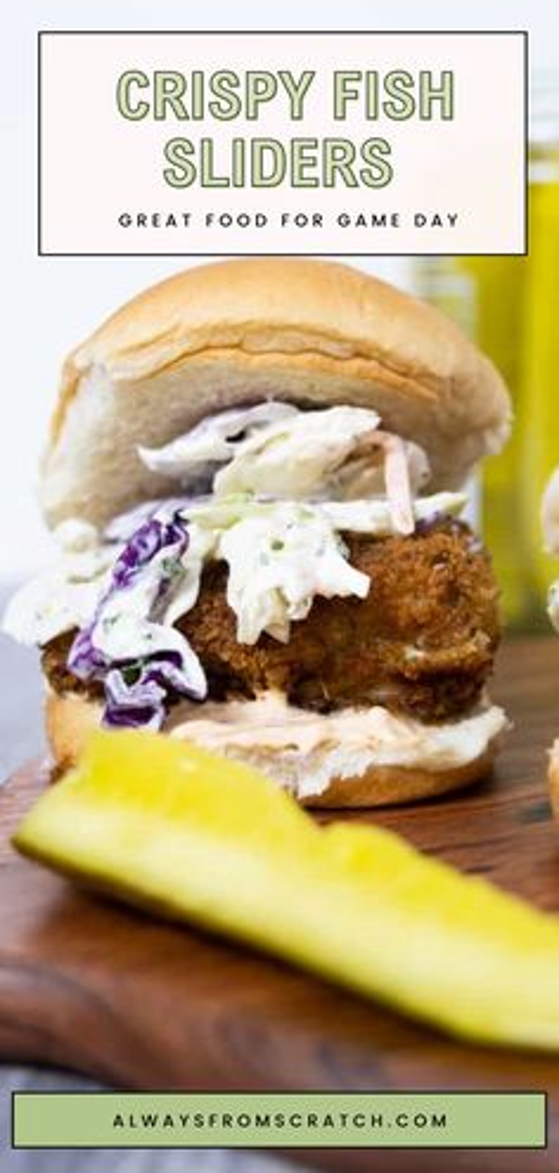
[request] The shredded purple cabbage at <150, 671> and the slider bun at <256, 363>: distance in mm? A rough figure will do.
[reply] 49
[request] Can you see whether the slider bun at <256, 363> or pixel <342, 911> is farther from the camera?
[reply] slider bun at <256, 363>
[request] which one closer to camera, the shredded purple cabbage at <150, 671> or pixel <114, 847>?
[reply] pixel <114, 847>
[request] What distance separates pixel <373, 534> from the camera in mm? A rough figure will do.
[reply] 430
[request] How far away from the viewer does pixel <140, 385> sit in mm? A rough figure will do.
[reply] 439
